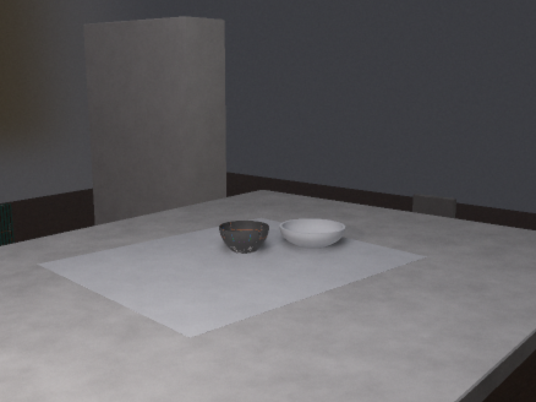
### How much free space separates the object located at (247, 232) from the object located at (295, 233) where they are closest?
approx. 2.7 cm

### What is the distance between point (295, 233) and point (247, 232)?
approx. 9.0 cm

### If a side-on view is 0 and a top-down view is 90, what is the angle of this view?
approx. 11°

